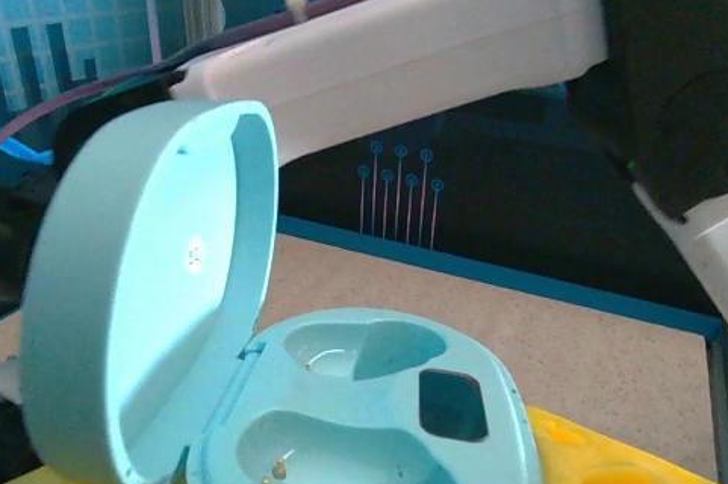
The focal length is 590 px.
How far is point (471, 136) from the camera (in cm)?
74.7
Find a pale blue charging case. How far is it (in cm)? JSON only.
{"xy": [353, 446], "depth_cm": 6.5}
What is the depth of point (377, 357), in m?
0.09
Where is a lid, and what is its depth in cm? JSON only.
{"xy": [152, 262], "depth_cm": 6.7}
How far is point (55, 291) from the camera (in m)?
0.04
